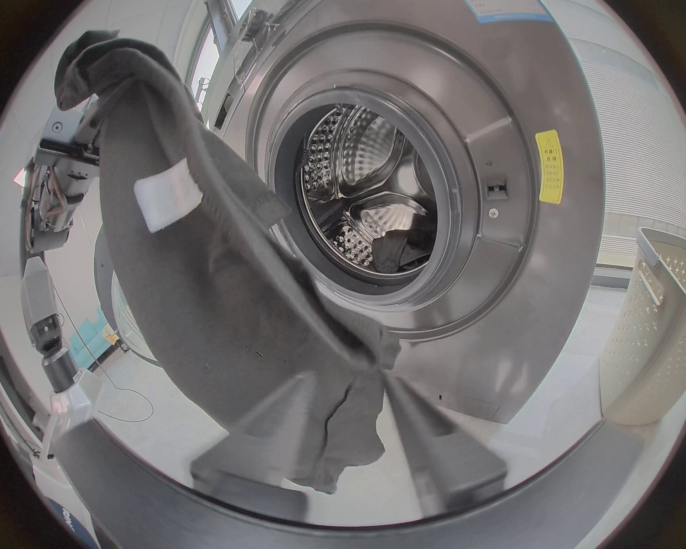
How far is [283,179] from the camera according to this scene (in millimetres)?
306

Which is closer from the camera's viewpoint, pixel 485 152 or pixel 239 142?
pixel 485 152

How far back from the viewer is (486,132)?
0.326ft

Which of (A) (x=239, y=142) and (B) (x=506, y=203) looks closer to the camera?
(B) (x=506, y=203)

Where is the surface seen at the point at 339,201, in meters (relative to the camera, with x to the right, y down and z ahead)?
(-0.014, -0.232, 0.571)

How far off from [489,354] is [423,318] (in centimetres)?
10.5

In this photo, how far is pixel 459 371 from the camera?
0.815ft

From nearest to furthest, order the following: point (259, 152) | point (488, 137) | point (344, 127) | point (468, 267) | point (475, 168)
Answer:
point (488, 137), point (475, 168), point (468, 267), point (259, 152), point (344, 127)

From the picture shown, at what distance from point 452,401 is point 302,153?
569 mm

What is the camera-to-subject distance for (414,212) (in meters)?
0.45

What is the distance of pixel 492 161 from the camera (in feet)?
0.36

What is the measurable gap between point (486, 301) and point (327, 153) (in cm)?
53.6

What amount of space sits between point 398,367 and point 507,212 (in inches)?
13.55

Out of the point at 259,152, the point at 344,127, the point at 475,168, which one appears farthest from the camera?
the point at 344,127

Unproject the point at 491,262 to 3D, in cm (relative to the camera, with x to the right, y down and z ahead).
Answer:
(14.5, -1.1, 15.2)

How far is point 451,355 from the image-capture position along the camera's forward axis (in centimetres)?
24.2

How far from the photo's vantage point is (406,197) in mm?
443

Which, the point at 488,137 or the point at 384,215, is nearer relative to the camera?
the point at 488,137

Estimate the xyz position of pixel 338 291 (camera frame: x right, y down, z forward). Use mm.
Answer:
(-10, 33, 358)

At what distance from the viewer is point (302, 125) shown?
0.22 m

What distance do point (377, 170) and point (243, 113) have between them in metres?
0.34

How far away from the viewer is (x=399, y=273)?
1.076 feet

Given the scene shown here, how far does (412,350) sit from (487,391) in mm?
153
